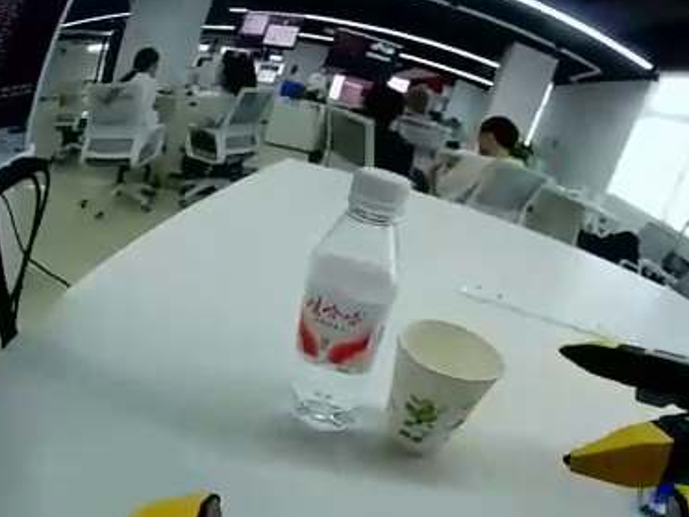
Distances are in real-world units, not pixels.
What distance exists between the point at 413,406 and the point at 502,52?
21.641 feet

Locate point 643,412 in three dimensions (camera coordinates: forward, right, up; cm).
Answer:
(34.8, 36.1, -17.8)

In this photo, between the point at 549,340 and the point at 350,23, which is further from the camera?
the point at 350,23

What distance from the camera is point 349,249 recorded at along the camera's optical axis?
0.218 metres

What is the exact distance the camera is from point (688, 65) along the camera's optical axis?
8.629 ft

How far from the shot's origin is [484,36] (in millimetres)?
5105

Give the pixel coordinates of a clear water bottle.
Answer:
(347, 304)

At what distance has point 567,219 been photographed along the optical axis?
294.9 cm

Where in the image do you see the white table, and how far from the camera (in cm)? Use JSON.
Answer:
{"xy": [171, 356], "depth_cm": 30.2}

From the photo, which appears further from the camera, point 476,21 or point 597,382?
point 476,21

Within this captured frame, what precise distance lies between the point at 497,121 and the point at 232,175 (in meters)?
2.059

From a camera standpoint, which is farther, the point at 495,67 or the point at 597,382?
the point at 495,67

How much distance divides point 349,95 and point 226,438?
11.242 ft

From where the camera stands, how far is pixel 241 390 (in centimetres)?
28.5

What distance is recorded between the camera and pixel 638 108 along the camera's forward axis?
138.93 inches

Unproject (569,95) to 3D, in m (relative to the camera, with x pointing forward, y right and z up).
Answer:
(5.408, 3.519, 2.936)

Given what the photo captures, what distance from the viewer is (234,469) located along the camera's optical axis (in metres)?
0.218

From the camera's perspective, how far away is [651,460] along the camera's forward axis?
0.357 ft

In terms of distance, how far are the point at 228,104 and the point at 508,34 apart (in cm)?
428.3

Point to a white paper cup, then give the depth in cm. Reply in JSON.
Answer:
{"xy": [438, 384], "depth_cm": 22.5}
